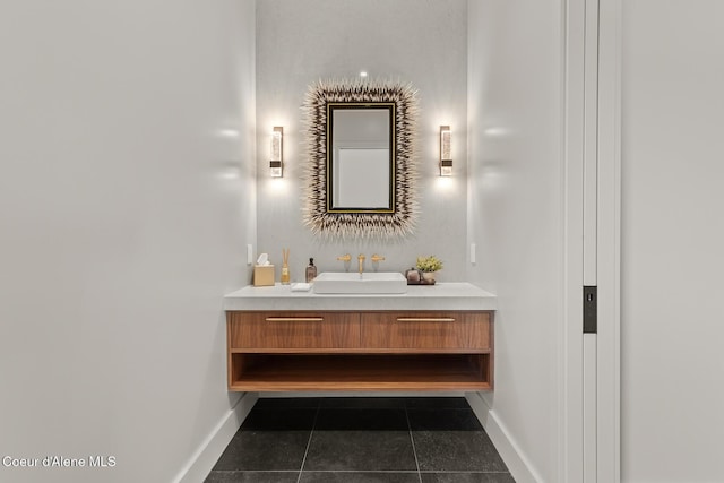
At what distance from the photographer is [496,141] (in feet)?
6.76

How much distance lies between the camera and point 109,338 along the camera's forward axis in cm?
114

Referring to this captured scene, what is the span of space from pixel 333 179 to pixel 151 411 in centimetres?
175

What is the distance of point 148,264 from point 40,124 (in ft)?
1.80

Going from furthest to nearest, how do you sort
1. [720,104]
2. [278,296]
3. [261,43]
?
[261,43] > [278,296] > [720,104]

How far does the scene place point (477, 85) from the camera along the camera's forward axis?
2410mm

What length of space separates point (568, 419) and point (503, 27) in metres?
1.77

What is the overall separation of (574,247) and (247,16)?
234 centimetres

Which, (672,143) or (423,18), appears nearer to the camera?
(672,143)

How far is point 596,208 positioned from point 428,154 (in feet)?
4.92

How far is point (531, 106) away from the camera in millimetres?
1603

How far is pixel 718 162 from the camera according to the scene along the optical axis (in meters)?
1.20

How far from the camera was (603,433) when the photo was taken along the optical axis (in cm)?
131

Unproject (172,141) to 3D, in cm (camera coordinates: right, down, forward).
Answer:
(-72, -38, 150)

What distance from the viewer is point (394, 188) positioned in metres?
2.67

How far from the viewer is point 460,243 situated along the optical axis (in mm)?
2680

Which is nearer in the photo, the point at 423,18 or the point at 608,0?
the point at 608,0

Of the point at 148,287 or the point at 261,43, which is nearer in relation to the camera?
the point at 148,287

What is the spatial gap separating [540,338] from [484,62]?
1.59 m

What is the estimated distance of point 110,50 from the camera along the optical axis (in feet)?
3.75

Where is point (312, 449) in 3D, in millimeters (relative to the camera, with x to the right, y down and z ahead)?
(-250, 1056, 2002)

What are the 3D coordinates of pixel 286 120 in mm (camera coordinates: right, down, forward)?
(-510, -821, 2678)

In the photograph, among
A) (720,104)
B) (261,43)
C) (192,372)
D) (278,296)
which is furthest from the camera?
(261,43)
